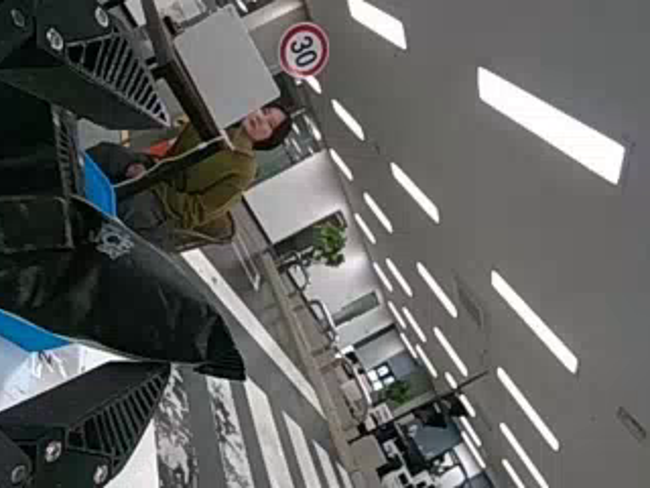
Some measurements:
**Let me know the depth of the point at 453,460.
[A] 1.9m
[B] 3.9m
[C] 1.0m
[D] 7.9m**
D

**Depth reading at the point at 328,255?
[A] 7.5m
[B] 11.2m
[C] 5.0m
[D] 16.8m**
A

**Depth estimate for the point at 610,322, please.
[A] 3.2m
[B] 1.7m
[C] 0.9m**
A

